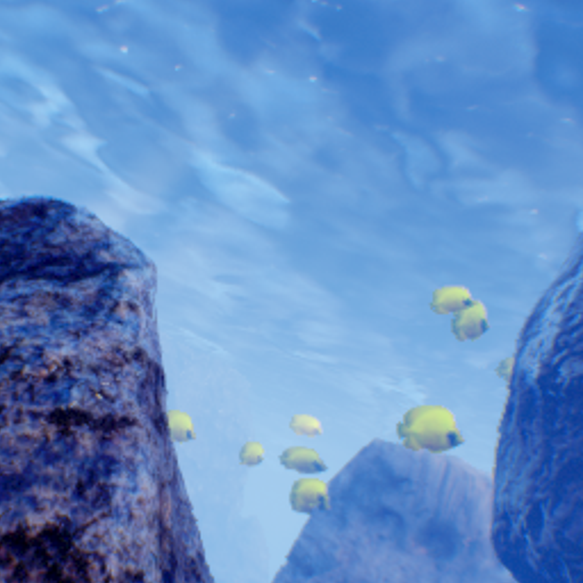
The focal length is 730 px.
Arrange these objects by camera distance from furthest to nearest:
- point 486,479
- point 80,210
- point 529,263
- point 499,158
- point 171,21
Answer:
point 529,263 → point 499,158 → point 171,21 → point 486,479 → point 80,210

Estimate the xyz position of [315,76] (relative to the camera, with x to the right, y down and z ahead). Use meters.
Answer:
(0.33, -3.89, 14.25)

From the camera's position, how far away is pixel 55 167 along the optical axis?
70.8 feet

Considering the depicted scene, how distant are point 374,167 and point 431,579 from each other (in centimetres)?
965

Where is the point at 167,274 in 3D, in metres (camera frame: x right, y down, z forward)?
(-4.83, -0.55, 27.50)

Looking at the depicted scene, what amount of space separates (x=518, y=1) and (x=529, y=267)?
27.2 ft

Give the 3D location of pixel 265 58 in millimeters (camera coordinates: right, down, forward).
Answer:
(-597, -4237, 14176)

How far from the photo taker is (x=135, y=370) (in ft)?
6.96

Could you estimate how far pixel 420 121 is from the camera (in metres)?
14.6

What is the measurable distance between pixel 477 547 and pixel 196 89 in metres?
10.7

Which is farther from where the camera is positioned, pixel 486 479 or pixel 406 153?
pixel 406 153

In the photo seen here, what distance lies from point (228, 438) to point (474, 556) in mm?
27498

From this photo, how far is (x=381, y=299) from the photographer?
23.2 m

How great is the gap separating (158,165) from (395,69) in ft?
26.2

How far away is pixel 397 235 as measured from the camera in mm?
19049

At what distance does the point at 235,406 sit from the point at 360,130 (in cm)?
2452

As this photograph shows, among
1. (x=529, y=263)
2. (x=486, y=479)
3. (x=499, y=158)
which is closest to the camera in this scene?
(x=486, y=479)

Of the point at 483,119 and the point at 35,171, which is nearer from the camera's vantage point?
the point at 483,119

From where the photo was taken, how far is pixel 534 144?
46.8ft

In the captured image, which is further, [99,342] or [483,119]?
[483,119]

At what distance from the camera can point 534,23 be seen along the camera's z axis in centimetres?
1175

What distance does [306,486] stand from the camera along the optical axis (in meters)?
10.0

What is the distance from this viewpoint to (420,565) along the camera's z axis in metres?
9.29
